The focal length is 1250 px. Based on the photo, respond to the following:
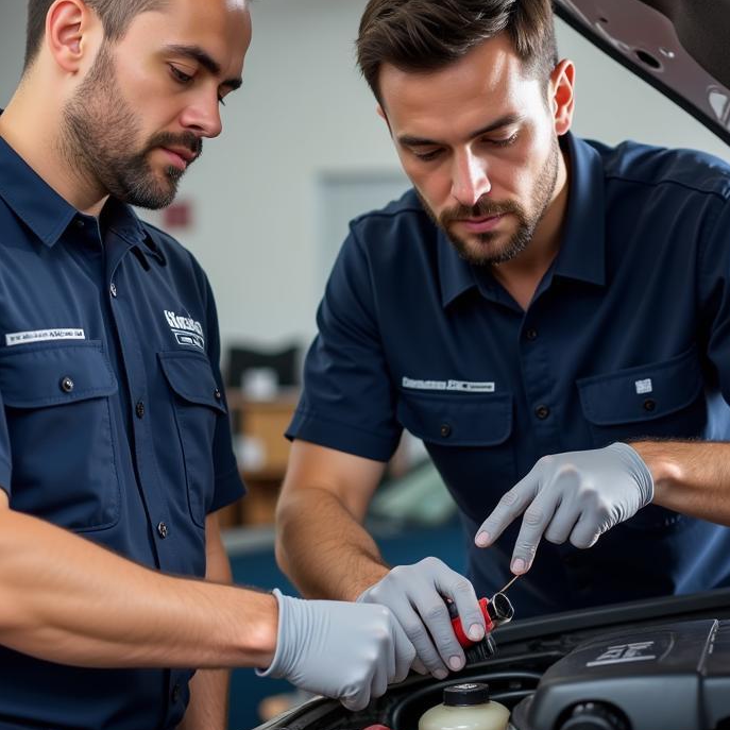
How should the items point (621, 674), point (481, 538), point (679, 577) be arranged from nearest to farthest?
point (621, 674), point (481, 538), point (679, 577)

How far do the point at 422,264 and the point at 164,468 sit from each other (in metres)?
0.51

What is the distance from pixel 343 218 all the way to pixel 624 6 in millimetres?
6749

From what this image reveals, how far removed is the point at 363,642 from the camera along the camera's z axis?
1213 millimetres

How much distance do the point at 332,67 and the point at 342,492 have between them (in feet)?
21.2

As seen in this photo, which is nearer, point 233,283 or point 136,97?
point 136,97

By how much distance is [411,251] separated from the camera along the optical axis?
5.88ft

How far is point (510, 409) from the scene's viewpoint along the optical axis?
1680mm

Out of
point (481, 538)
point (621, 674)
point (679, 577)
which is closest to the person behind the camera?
point (621, 674)

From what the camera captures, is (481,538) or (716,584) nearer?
(481,538)

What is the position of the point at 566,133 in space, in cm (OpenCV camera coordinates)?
(28, -32, 173)

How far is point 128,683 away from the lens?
131cm

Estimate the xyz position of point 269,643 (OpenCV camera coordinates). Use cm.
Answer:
(-9, 27, 121)

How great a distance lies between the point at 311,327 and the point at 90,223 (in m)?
6.62

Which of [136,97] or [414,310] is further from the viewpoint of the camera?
[414,310]

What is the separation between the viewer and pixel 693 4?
3.73ft

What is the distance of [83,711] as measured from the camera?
1268 millimetres

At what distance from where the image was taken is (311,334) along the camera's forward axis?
8.06 meters

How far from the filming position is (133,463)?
4.58 ft

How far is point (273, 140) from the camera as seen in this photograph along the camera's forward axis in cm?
801

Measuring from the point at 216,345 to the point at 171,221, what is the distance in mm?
6542

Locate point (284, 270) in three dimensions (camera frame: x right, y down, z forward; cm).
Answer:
(-51, -60, 806)

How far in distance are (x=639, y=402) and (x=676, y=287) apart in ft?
0.51
